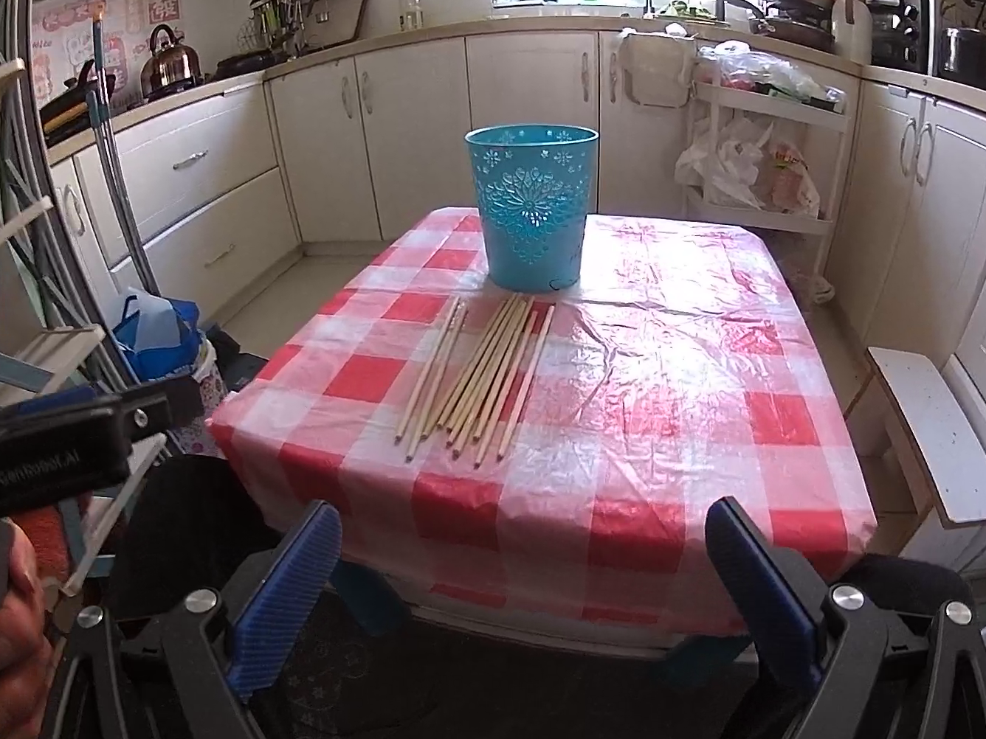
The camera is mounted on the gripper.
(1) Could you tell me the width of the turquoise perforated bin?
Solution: About 109 mm.
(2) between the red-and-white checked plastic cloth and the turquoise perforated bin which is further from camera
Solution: The turquoise perforated bin.
